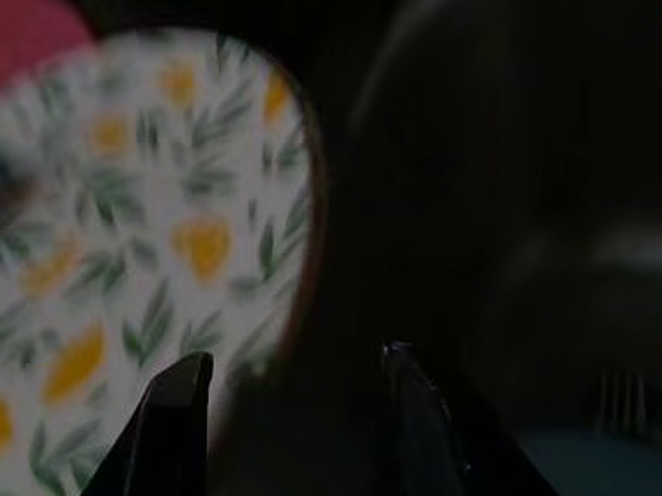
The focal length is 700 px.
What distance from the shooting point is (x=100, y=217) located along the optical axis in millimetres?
189

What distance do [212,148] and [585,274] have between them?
0.261 meters

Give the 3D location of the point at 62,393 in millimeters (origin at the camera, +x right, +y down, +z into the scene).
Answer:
(-64, 35, 160)

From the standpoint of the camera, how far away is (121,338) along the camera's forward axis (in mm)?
165

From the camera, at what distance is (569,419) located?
1.159 ft

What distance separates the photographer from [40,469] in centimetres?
15.0

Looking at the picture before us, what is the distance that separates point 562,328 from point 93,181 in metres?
0.270

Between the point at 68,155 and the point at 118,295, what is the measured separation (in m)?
0.060

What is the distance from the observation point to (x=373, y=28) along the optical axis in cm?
28.2

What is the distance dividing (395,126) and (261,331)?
0.154m

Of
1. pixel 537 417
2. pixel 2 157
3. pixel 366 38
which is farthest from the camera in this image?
pixel 537 417

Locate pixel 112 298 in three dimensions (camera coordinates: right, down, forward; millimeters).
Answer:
(-56, 13, 172)

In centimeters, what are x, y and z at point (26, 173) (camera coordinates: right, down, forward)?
(-9.5, -2.4, 20.7)

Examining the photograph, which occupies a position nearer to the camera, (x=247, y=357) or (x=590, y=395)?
(x=247, y=357)

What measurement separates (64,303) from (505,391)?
25.7 centimetres

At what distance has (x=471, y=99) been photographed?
12.44 inches

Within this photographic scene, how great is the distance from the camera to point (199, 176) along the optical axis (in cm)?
18.7

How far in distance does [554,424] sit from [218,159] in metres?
0.242

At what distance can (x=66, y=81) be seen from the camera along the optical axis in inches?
8.67

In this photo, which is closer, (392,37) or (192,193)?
(192,193)

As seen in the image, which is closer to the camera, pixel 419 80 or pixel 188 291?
pixel 188 291

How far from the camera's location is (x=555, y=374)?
36.9 centimetres

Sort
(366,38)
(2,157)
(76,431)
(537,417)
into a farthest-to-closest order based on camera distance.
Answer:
(537,417), (366,38), (2,157), (76,431)
